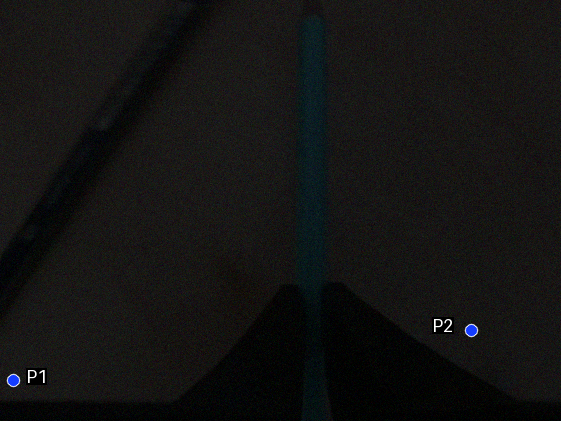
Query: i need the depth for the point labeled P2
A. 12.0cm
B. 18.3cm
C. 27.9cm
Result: A
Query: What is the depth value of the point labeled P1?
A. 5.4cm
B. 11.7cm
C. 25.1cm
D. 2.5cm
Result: B
